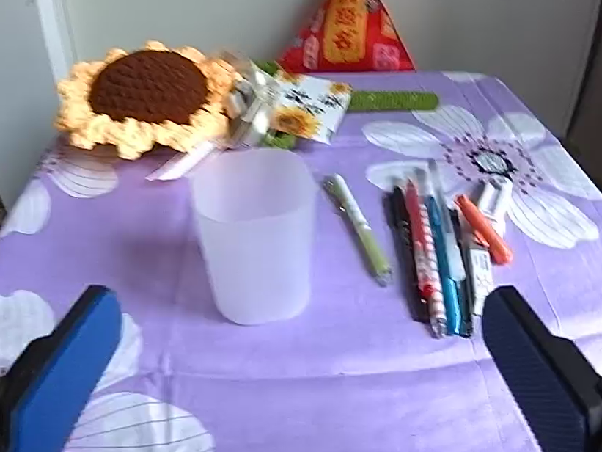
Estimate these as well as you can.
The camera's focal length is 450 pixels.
Would a robot that picked up the green-and-white pen @ (358, 226) and carried it to the frosted plastic cup @ (253, 235) need to move it farther from the camera or closer to the camera?

Closer.

I need to know whether the frosted plastic cup @ (253, 235) is too wide for fingers that open to 3.2 cm. Is it?

Yep.

Which side is the frosted plastic cup @ (253, 235) on compared to the orange marker @ (485, 230) in the image, right or left?

Left.

Would carrying the frosted plastic cup @ (253, 235) to the crocheted sunflower @ (148, 103) move it farther from the camera or closer to the camera?

Farther.

From the crocheted sunflower @ (148, 103), which vertical direction in the image leads to the orange marker @ (485, 230)? Say up or down.

Down.

Direction in the image for moving the green-and-white pen @ (358, 226) to the crocheted sunflower @ (148, 103)? Answer up or down.

Up.

